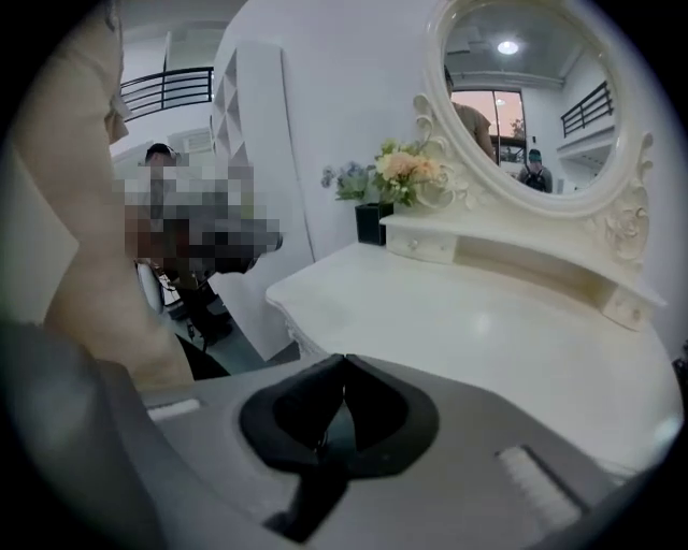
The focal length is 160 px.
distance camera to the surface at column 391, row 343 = 20.3 cm
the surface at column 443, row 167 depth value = 33.4 cm
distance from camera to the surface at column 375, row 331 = 22.4 cm
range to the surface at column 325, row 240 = 92.3 cm
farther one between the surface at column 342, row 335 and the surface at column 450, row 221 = the surface at column 450, row 221
